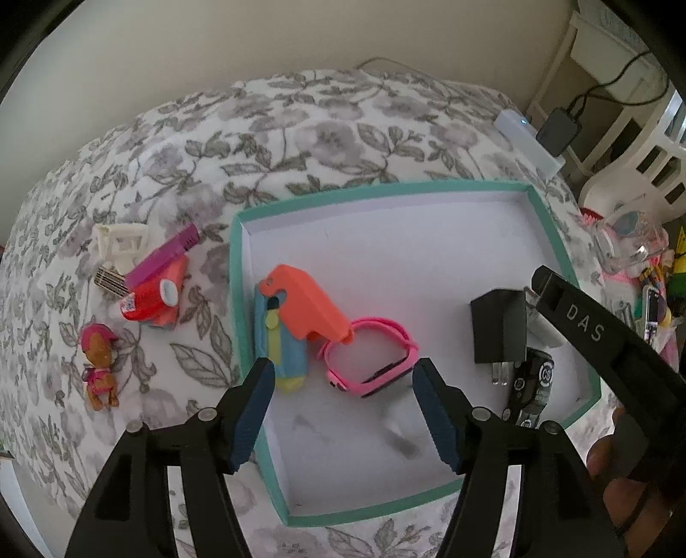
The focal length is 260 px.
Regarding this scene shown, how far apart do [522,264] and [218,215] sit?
294 mm

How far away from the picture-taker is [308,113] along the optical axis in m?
0.266

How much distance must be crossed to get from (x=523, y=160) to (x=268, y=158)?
0.327 meters

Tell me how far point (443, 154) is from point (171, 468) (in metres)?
0.410

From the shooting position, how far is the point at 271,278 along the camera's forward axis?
0.575ft

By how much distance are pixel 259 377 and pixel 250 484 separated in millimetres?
131

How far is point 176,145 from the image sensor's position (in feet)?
0.837

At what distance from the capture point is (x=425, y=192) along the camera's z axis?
8.21 inches

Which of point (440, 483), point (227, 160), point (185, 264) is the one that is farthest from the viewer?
point (227, 160)

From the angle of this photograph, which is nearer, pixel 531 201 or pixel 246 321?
pixel 246 321

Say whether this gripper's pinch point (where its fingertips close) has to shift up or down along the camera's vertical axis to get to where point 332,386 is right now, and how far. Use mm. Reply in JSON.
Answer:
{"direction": "down", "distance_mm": 29}

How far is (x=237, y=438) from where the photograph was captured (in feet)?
0.227

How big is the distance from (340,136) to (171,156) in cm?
21.5

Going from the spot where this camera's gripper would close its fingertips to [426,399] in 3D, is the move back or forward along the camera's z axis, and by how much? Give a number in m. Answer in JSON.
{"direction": "back", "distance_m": 0.033}

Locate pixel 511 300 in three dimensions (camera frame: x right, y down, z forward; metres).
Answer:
(0.117, 0.004, 0.155)

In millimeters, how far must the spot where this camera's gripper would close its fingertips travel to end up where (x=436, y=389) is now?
54

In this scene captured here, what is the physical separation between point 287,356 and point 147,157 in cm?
33.9

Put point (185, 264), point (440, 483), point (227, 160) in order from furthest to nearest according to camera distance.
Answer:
point (227, 160) → point (185, 264) → point (440, 483)

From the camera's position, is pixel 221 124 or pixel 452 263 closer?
pixel 452 263

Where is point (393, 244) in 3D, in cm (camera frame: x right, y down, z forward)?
(4.2, -4.1, 21.1)

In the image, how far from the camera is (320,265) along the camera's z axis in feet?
0.670

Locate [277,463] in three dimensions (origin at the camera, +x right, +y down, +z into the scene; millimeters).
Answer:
(-45, 117, 153)

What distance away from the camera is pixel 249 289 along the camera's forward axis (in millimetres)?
189

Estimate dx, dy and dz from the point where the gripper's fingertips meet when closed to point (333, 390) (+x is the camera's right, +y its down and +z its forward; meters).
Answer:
(-0.005, 0.032, 0.046)

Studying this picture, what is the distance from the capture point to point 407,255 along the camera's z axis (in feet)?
0.683

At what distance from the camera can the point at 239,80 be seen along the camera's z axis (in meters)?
0.305

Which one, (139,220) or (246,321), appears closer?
(246,321)
